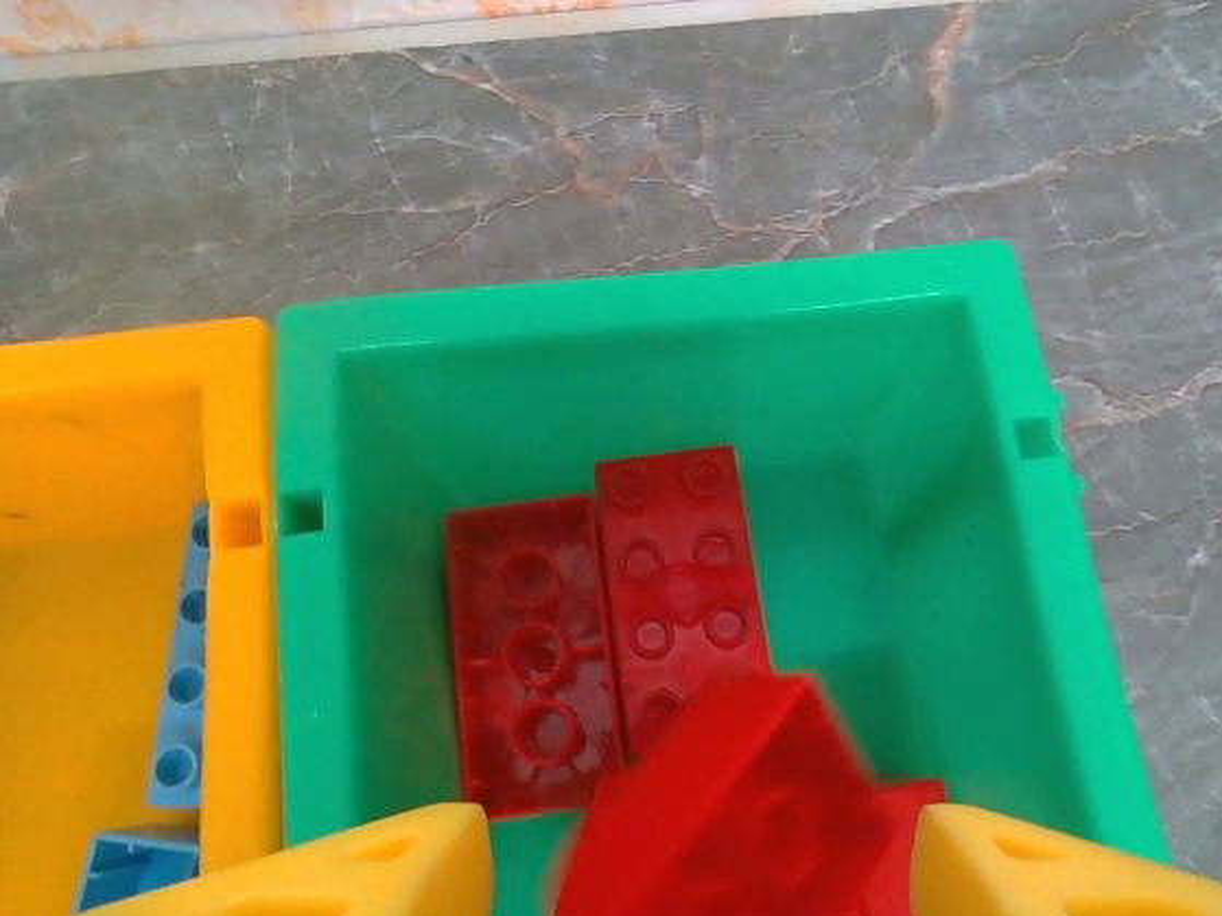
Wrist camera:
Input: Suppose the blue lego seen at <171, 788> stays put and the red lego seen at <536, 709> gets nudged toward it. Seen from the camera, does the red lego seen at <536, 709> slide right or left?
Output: left
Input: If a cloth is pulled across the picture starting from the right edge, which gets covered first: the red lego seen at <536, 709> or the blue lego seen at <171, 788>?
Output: the red lego
